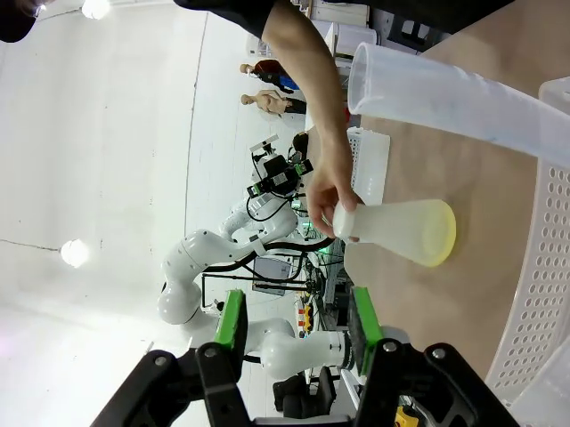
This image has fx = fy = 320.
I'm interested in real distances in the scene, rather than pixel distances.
- point-to-point distance the spot at (201,171)–the spot at (179,147): 0.5 m
- est. distance the spot at (201,138) to the spot at (519,227): 4.4 m
- which farther the spot at (201,171) vs the spot at (335,17): the spot at (201,171)
- Euclidean the spot at (123,274)–the spot at (214,153): 2.4 m
